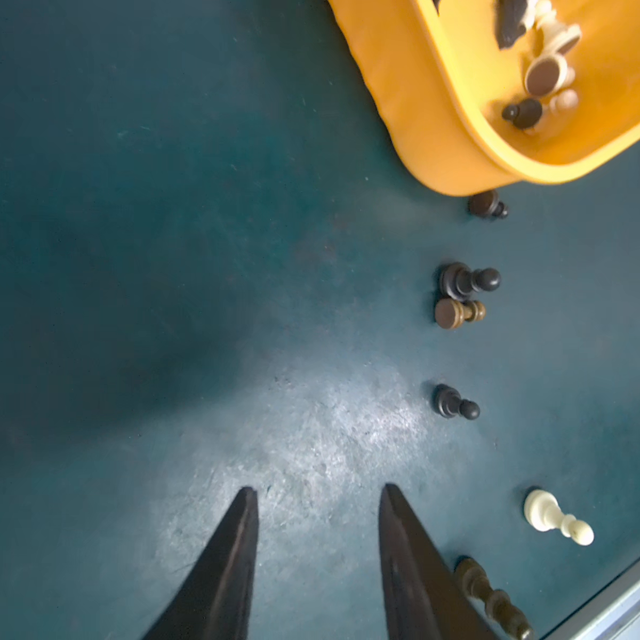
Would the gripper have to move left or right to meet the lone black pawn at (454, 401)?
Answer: Right
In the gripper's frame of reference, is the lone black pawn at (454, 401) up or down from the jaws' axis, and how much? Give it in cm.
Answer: Down by 3.8 centimeters
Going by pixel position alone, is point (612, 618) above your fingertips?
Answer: No
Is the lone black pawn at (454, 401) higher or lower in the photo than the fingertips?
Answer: Higher
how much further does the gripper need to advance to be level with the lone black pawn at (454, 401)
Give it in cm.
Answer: 8.8 centimeters
